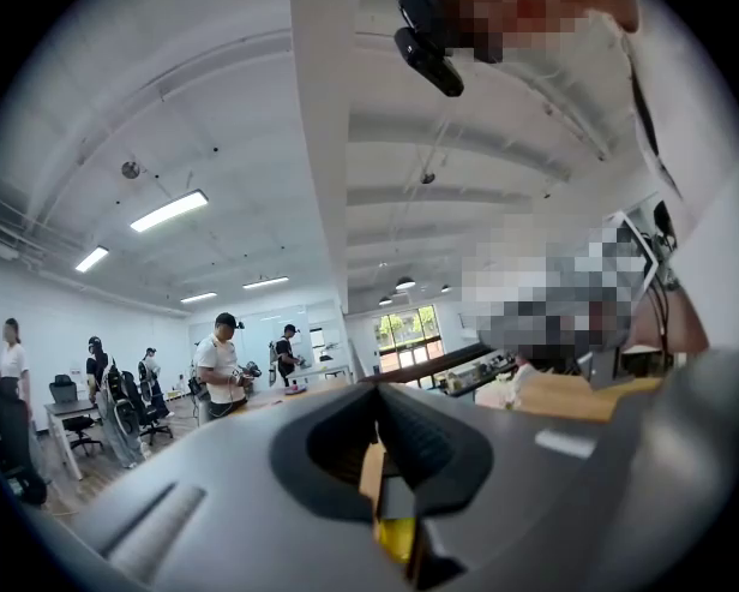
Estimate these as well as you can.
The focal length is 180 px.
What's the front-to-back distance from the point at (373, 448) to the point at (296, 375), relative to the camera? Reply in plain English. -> The point at (296, 375) sits 2.09 metres further back.
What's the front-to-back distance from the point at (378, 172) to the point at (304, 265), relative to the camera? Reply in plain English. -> The point at (304, 265) sits 2.68 metres further back.
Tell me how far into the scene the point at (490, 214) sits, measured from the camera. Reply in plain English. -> Depth: 5.07 metres.
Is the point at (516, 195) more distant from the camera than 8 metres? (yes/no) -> No
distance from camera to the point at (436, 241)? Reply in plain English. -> Somewhere near 5.88 metres.
